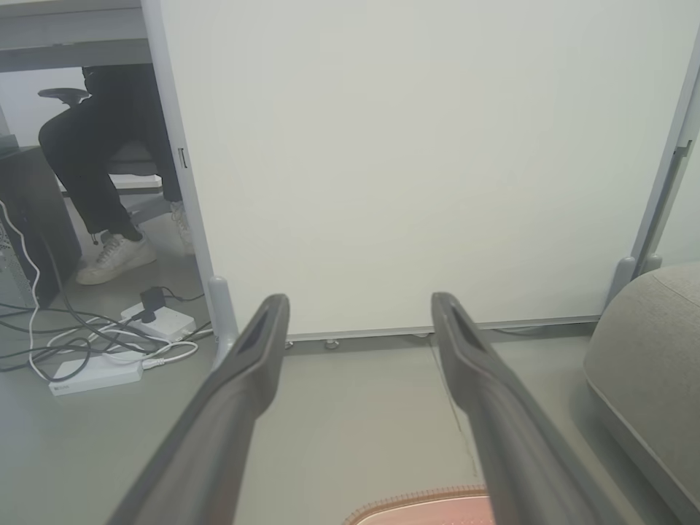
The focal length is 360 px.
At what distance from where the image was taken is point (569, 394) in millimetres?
703

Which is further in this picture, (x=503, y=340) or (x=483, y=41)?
(x=503, y=340)

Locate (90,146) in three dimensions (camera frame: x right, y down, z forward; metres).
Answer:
(-0.758, -0.337, 1.045)

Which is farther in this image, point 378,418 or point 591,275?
point 591,275

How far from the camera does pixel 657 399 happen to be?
45.9cm

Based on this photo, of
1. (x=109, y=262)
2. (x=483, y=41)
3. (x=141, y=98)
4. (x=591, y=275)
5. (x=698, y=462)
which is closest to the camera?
(x=698, y=462)

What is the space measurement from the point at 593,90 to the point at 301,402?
0.807 metres

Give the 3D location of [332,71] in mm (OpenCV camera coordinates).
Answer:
(-28, -311, 573)

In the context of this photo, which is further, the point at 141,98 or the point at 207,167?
the point at 141,98

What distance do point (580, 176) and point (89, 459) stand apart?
104.4cm

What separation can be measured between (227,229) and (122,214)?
77.7 centimetres

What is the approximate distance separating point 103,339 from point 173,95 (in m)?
0.667

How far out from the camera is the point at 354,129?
61.9 centimetres

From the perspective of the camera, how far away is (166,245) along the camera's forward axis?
5.010 ft

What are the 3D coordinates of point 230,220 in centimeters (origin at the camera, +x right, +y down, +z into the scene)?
(-22.4, -7.8, 67.8)

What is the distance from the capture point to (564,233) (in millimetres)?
744

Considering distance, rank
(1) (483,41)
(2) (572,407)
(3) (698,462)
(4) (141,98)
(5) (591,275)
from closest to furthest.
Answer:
(3) (698,462)
(1) (483,41)
(2) (572,407)
(5) (591,275)
(4) (141,98)

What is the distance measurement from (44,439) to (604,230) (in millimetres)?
1185

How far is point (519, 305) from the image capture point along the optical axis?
0.824 m

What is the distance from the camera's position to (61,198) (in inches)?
48.37

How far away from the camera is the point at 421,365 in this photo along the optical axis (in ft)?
2.632

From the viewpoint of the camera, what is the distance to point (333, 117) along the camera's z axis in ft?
1.988

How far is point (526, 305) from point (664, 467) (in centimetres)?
41.4
